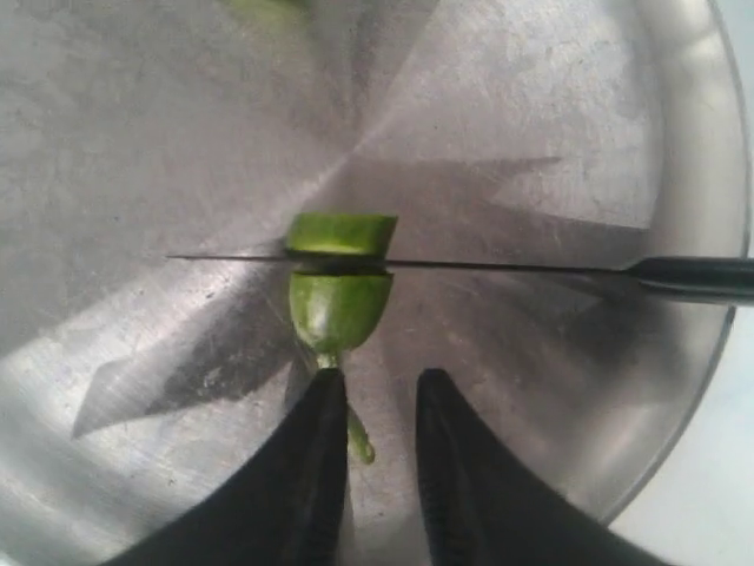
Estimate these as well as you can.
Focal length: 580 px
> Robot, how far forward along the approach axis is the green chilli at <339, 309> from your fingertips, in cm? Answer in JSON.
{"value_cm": 1.3}
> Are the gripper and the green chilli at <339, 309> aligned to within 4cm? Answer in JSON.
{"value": true}
